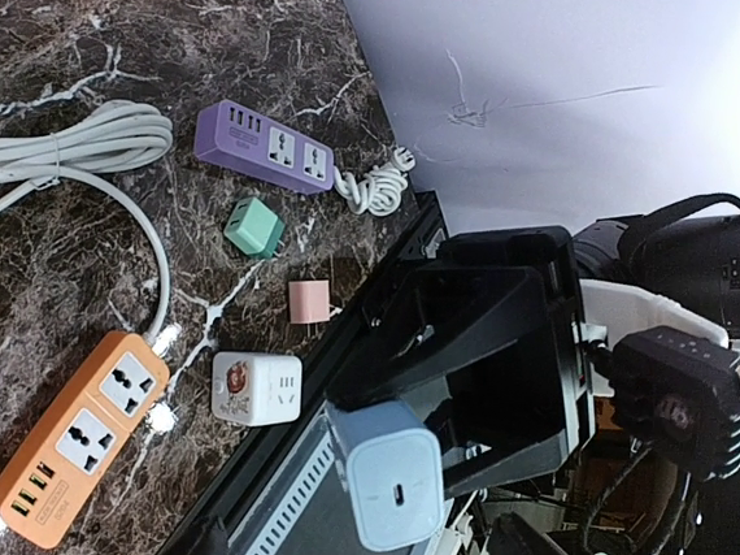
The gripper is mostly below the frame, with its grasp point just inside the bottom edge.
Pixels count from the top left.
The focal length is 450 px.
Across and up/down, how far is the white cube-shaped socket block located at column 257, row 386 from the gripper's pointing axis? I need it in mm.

It's 77 mm to the left and 107 mm down.

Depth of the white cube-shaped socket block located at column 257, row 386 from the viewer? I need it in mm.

Estimated at 336 mm.

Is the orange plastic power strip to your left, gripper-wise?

Yes.

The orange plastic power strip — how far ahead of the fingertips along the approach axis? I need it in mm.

Around 104 mm forward.

